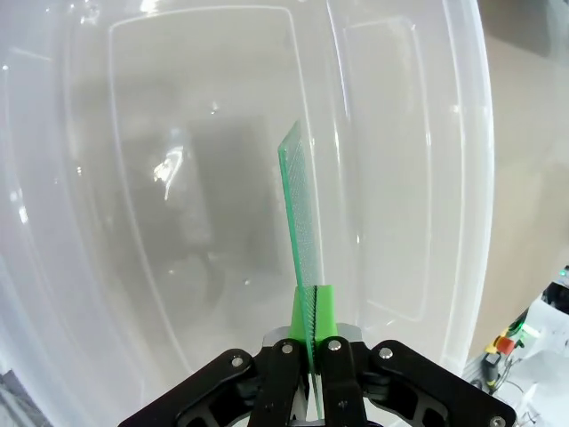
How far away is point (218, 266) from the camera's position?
0.656 feet

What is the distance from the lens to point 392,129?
188 mm

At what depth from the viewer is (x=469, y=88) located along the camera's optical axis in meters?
0.130

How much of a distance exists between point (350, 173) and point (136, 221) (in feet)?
0.481

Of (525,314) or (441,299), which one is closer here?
(441,299)

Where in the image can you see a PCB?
(298, 197)

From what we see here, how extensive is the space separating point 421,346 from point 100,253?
220mm

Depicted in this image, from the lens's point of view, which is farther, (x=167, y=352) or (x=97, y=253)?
(x=167, y=352)

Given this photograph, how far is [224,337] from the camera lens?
0.700 ft

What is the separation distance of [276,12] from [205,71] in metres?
0.062

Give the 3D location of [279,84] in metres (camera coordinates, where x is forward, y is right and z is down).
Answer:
(0.189, -0.003, -0.083)

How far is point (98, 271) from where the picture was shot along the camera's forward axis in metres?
0.168

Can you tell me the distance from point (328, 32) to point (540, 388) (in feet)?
4.679

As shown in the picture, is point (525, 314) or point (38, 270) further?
point (525, 314)

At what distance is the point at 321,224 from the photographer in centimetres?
22.4

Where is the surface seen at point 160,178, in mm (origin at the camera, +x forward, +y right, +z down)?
(173, -71, -23)

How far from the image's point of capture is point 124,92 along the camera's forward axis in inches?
6.03

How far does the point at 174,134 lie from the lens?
171 millimetres
